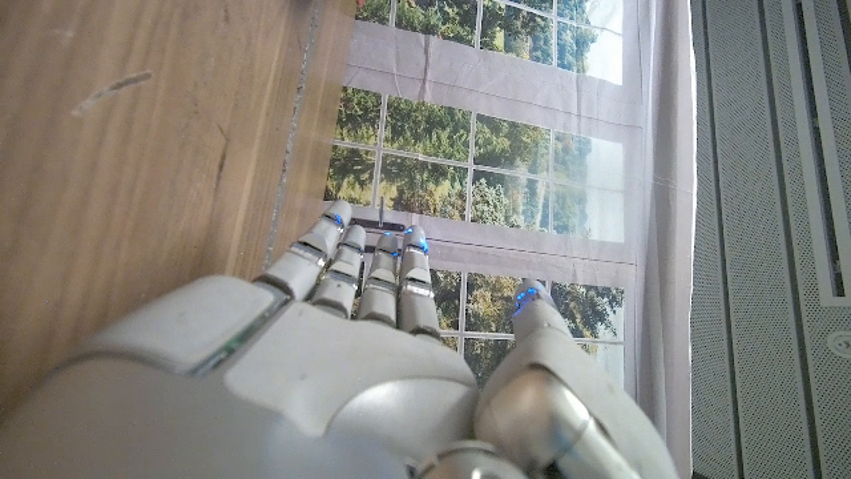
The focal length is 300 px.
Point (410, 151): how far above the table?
Measured up from the table, point (410, 151) is at 6 in.
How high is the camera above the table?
The camera is 3 in above the table.
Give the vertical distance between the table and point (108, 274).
Point (108, 274) is 0 in above the table.
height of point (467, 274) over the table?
Point (467, 274) is 12 in above the table.
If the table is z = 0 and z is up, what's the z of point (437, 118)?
Point (437, 118) is 8 in above the table.
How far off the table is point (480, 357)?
Relative to the table, the height of point (480, 357) is 14 in.
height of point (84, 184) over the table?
Measured up from the table, point (84, 184) is at 0 in.
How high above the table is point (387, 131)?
Relative to the table, the height of point (387, 131) is 4 in.
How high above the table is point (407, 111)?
Measured up from the table, point (407, 111) is at 5 in.
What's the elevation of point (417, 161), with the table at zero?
Relative to the table, the height of point (417, 161) is 7 in.
